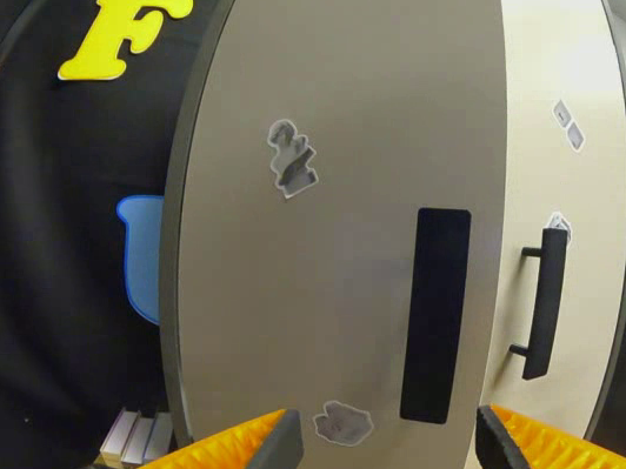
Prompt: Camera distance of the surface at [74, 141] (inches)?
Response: Somewhere near 28.7 in.

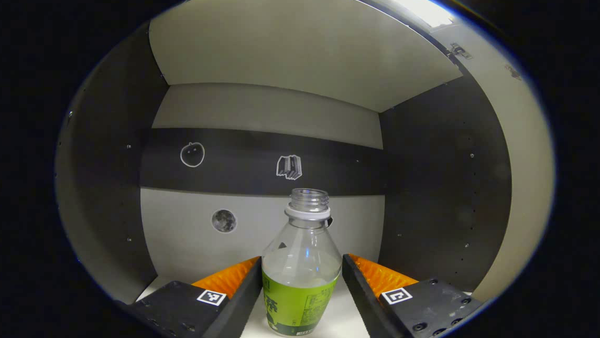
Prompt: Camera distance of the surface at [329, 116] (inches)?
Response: Somewhere near 12.9 in.

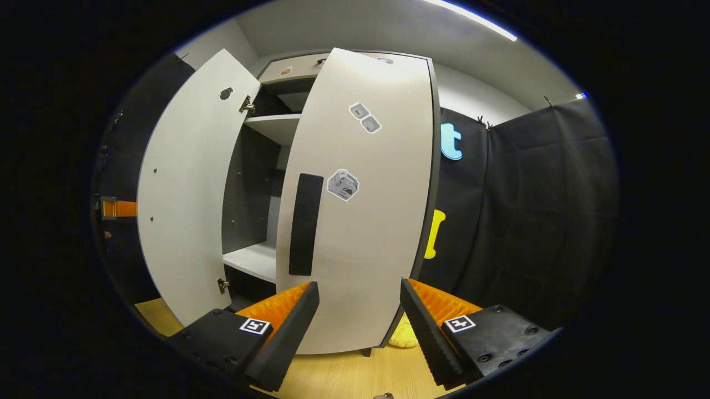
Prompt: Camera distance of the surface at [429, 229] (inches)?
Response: Somewhere near 13.1 in.

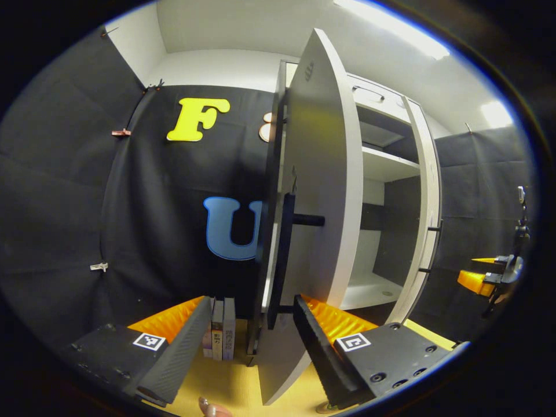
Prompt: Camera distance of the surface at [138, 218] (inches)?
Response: Somewhere near 25.4 in.

